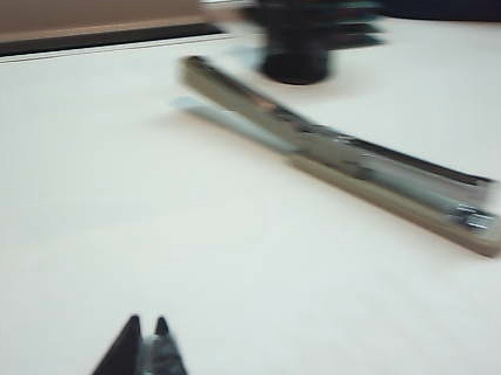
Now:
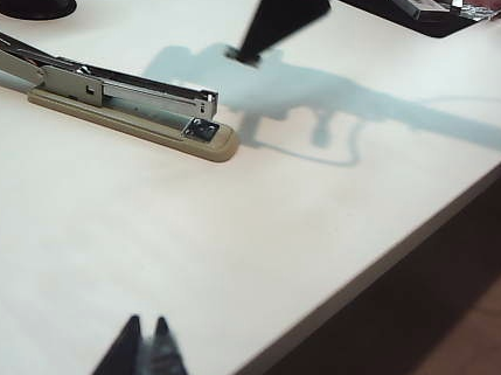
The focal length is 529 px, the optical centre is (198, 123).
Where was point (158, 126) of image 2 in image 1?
[421, 207]
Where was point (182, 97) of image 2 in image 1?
[454, 180]
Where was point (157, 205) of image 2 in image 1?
[421, 294]
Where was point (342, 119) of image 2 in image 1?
out of view
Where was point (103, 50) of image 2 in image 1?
[360, 118]
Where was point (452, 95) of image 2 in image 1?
out of view
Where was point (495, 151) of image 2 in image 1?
out of view
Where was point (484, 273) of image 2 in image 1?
out of view
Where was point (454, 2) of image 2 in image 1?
out of view
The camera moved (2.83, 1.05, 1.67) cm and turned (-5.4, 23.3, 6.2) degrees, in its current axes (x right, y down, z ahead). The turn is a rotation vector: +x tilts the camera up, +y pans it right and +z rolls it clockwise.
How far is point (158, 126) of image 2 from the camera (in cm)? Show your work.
In image 1: (421, 207)
Lens distortion: small
Corrected for the turn = (421, 207) rotated by (5.4, -23.3, -6.2) degrees = (198, 140)
Parallax in x = 198 - 158 = 40 px
Pixels from centre = 198 - 198 = 0 px
Depth = (focal length * move right - pixels from centre * move ahead) / parallax = (529 * 2.83 - 0 * 1.67) / 40 = (1497.07 - 0) / 40 = 1497.07 / 40 = 37.4 cm
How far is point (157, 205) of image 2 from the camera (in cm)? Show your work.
In image 1: (421, 294)
Lens distortion: small
Corrected for the turn = (421, 294) rotated by (5.4, -23.3, -6.2) degrees = (204, 217)
Parallax in x = 204 - 157 = 47 px
Pixels from centre = 204 - 198 = 6 px
Depth = (focal length * move right - pixels from centre * move ahead) / parallax = (529 * 2.83 - 6 * 1.67) / 47 = (1497.07 - 10.02) / 47 = 1487.05 / 47 = 31.6 cm
